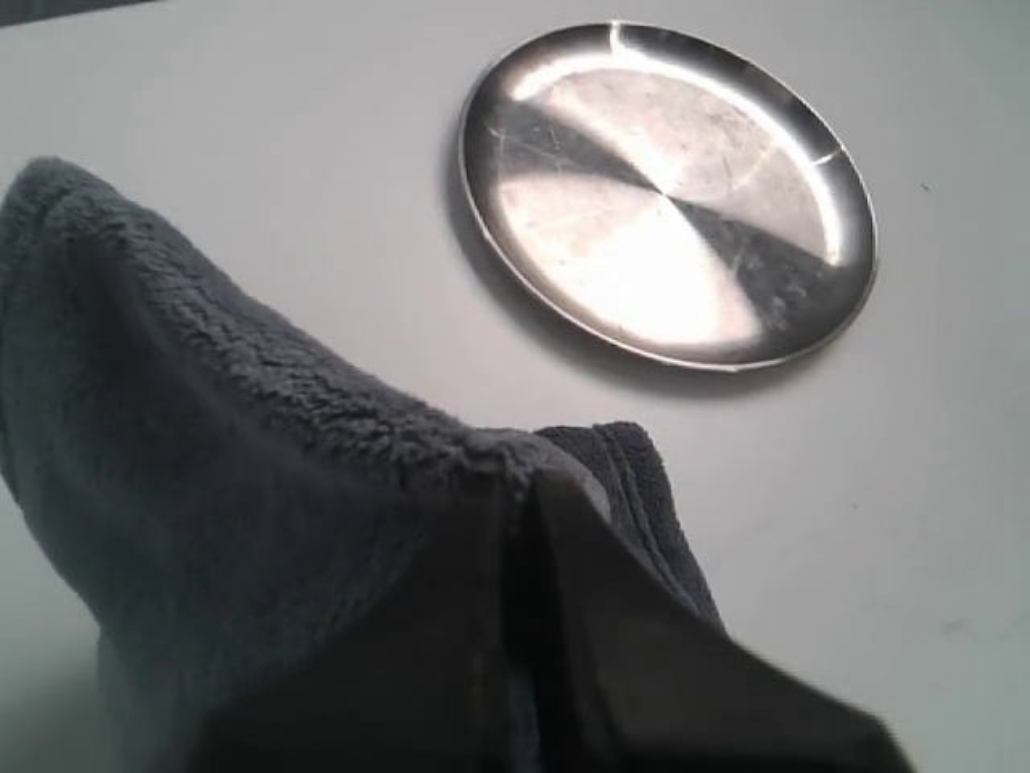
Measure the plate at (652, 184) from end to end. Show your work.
True size ≈ 26.8 cm
Edge pixels: (469, 97), (867, 296)
Size in the image = sqrt((867 - 469)^2 + (296 - 97)^2) = 445 px
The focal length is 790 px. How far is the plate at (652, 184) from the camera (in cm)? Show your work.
Depth = focal length * true size / size in the image = 790 * 26.8 / 445 = 47.6 cm
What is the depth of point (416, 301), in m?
0.427
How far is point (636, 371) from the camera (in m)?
0.432
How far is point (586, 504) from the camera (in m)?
0.103
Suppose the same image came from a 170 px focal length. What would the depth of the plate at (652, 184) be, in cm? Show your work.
Depth = focal length * true size / size in the image = 170 * 26.8 / 445 = 10.2 cm
